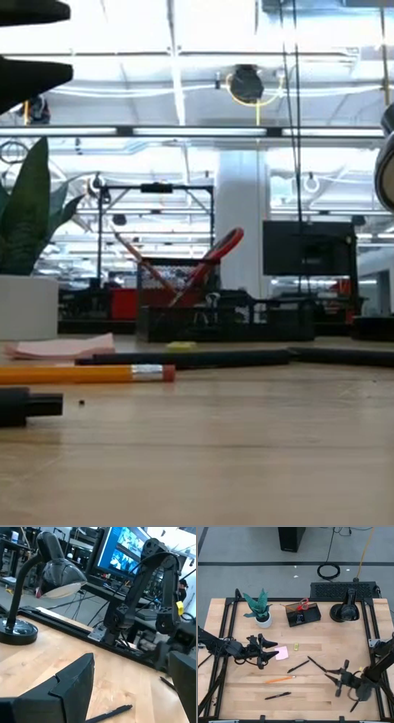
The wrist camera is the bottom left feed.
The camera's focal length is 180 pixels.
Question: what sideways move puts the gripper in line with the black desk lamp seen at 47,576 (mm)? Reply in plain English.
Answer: The sideways correction needed to align the end effector with the black desk lamp seen at 47,576 is 176 millimeters to the left.

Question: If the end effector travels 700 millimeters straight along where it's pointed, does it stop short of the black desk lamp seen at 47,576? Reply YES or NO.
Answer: NO

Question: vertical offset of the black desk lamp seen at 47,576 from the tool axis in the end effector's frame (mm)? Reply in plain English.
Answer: From the hand camera's perspective, the black desk lamp seen at 47,576 is offset from the gripper centerline by 25 millimeters up.

